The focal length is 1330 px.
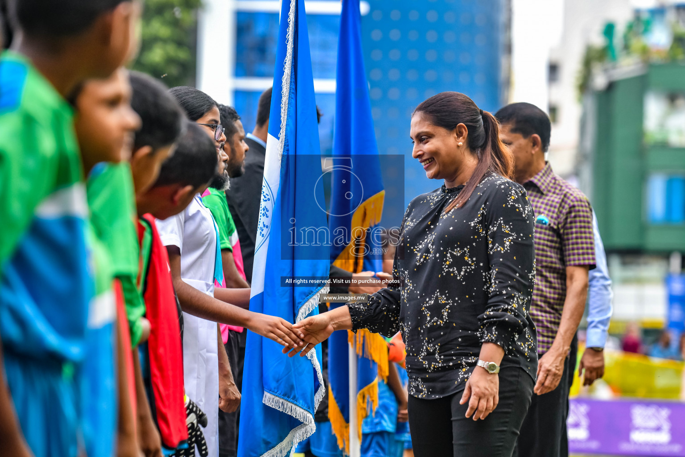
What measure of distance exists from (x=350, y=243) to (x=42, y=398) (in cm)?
553

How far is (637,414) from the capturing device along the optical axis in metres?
18.0

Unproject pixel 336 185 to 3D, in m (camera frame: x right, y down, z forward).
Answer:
(-0.03, -0.27, 8.21)

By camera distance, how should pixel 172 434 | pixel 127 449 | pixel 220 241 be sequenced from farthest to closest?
pixel 220 241 → pixel 172 434 → pixel 127 449

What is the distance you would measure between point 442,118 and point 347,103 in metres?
2.87

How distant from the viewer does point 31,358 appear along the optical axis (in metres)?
2.57

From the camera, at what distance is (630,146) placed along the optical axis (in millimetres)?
61719

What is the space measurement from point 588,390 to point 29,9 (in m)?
20.5

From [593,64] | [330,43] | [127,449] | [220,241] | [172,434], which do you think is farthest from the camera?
[593,64]

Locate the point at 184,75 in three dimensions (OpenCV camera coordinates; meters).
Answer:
(-4.43, -4.29, 37.22)

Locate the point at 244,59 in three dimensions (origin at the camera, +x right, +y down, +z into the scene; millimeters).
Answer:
(-2410, -4167, 32687)

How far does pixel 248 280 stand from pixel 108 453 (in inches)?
209

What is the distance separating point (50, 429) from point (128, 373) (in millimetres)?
427

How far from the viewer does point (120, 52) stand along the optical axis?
2652 millimetres

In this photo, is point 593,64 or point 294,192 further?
point 593,64

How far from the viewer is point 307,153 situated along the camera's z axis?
7.00 m

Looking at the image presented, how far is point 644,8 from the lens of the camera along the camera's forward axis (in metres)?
71.1

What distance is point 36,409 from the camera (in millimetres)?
2559

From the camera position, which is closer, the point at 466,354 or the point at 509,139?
the point at 466,354

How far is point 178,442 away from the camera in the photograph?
3.88 m

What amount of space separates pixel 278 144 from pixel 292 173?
178 millimetres

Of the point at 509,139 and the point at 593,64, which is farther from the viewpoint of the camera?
the point at 593,64

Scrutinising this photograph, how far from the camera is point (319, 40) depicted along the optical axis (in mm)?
30266
